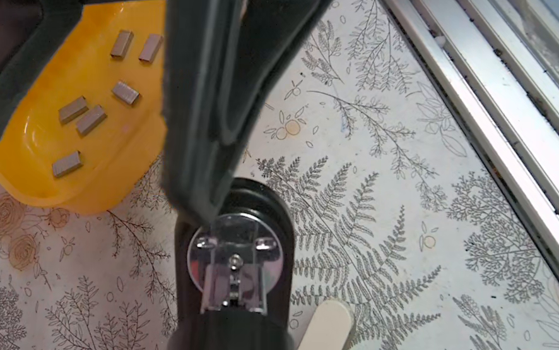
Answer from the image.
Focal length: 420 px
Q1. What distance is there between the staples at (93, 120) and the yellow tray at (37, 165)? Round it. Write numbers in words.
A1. Six centimetres

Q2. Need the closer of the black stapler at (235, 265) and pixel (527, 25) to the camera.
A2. The black stapler at (235, 265)

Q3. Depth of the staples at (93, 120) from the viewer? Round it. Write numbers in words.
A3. Thirty-six centimetres

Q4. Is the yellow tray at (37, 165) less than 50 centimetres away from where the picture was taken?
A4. Yes

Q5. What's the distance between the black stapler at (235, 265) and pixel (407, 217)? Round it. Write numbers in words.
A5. Twenty-two centimetres

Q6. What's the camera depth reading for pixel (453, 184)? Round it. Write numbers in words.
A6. Thirty-one centimetres

